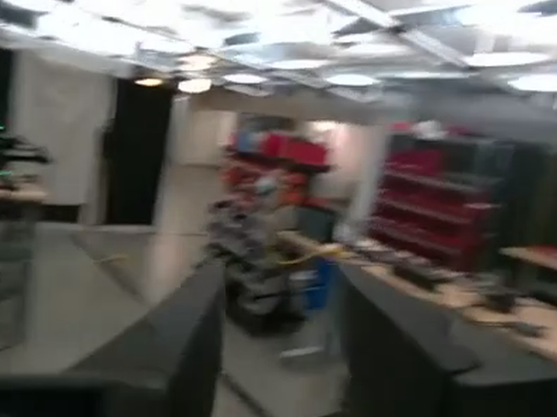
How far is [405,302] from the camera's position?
83 millimetres

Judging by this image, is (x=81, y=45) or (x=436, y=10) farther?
(x=81, y=45)

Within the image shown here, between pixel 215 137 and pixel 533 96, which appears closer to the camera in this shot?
pixel 533 96

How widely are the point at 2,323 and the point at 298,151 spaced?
217.8 centimetres

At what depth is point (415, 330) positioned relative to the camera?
0.241ft

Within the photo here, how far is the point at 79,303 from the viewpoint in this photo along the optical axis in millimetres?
3163

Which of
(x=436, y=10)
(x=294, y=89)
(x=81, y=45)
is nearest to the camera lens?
(x=436, y=10)

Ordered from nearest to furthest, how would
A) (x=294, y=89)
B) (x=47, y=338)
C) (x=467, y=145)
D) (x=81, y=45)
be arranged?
1. (x=47, y=338)
2. (x=81, y=45)
3. (x=467, y=145)
4. (x=294, y=89)

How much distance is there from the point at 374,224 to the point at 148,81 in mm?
3213

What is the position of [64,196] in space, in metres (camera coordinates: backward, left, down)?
(-4.704, 2.302, -0.129)

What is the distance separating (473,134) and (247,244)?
321.5 centimetres

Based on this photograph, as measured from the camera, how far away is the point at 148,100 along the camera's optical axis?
5163 millimetres

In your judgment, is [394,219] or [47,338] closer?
[47,338]

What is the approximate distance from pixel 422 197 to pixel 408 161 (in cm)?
48.4

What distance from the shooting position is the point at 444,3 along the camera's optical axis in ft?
12.60

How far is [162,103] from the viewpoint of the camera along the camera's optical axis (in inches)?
207.78

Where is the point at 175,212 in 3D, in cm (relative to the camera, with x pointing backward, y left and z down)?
(-566.7, 130.7, 4.4)

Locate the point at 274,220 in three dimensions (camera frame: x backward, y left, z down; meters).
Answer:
(-3.192, 0.039, 0.083)

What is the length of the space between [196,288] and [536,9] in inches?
166.29

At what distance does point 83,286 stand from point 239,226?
4.342 feet

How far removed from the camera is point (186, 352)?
66 millimetres

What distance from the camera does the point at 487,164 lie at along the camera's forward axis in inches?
204.01

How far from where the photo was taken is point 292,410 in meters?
2.50
